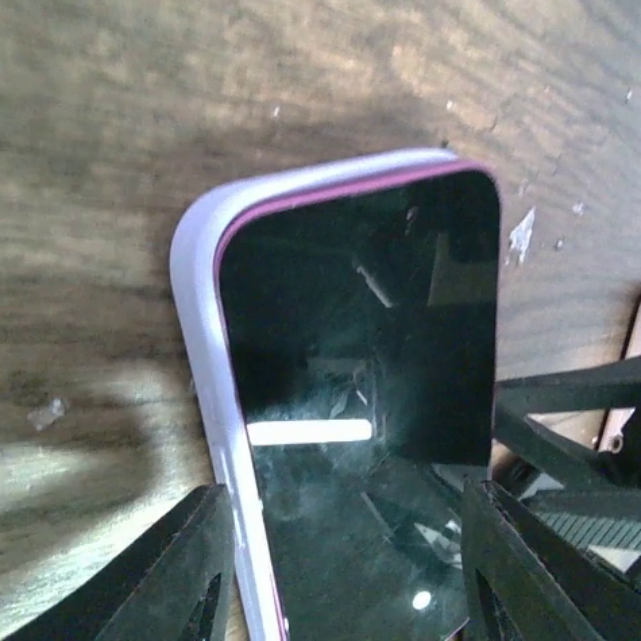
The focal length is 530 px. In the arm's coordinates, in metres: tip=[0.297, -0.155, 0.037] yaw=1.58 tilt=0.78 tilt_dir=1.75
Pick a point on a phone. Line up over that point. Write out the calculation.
Phone: at (333, 284)
Spot straight below the gripper: (296, 480)
Gap right in the image ≈ 0.009 m
Gap up in the image ≈ 0.039 m
Image right, in the arm's axes = (cos(yaw), sin(yaw)) = (cos(1.58), sin(1.58)) = (-0.009, 1.000)
Image up, in the arm's axes = (-sin(yaw), cos(yaw)) = (-1.000, -0.009)
Move = gap right × image right + gap up × image up = 0.009 × (-0.009, 1.000) + 0.039 × (-1.000, -0.009) = (-0.039, 0.009) m
Target = tip + move = (0.297, -0.155) + (-0.039, 0.009) = (0.258, -0.146) m
Length of the move = √((-0.039)² + 0.009²) = 0.040 m
Lined up already (within 0.02 m)? 0.040 ≥ 0.02, so no
